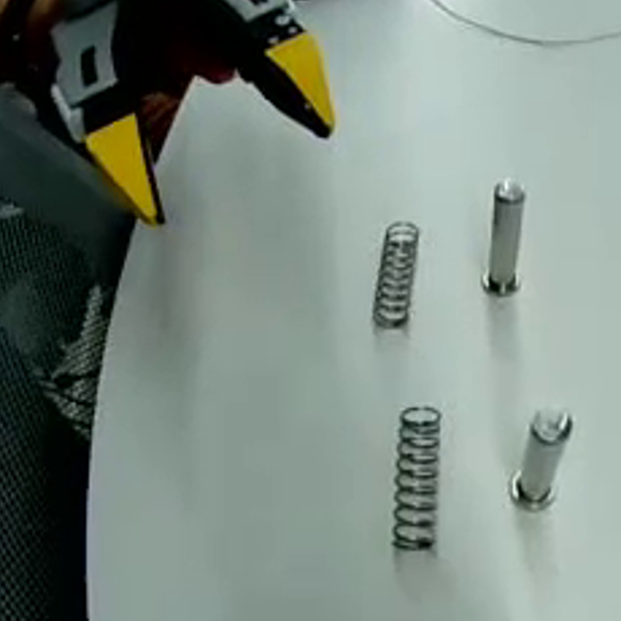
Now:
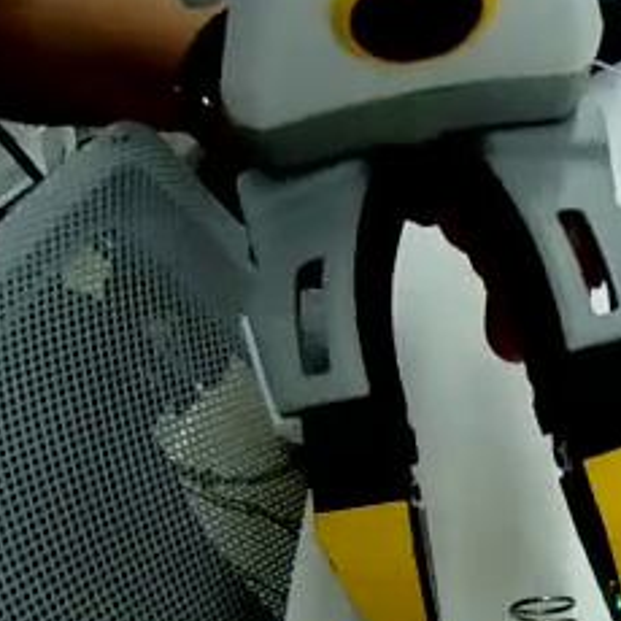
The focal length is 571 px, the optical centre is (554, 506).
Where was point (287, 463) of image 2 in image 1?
[98, 311]
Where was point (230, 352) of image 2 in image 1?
[49, 226]
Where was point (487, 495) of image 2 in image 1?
[240, 264]
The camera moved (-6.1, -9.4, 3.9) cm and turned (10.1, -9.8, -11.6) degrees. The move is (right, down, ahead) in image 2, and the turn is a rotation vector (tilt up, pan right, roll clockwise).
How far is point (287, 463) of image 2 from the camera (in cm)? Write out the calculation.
In image 1: (98, 311)
Lens distortion: too large to triangulate
Estimated depth ≈ 24.6 cm
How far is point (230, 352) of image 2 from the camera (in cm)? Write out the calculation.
In image 1: (49, 226)
Lens distortion: too large to triangulate
Estimated depth ≈ 21.7 cm
